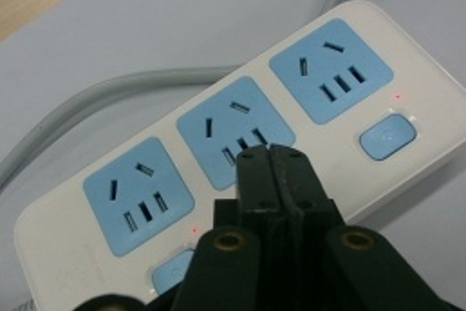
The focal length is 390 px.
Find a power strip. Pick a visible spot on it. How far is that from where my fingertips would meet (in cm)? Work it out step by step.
Where the fingertips would meet: pixel (270, 176), depth ≈ 11.4 cm
Power strip: pixel (344, 94), depth ≈ 14.1 cm
Ahead = object depth − fingertip depth = 14.1 − 11.4 = 2.7 cm
Right of the fingertips ≈ 2.9 cm
Down from the fingertips ≈ -2.7 cm
Distance = √(ahead² + right² + down²) = √(2.7² + 2.9² + (-2.7)²) = 4.8 cm
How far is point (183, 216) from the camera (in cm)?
13.7
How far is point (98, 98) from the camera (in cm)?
19.2
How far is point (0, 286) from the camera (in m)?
0.172
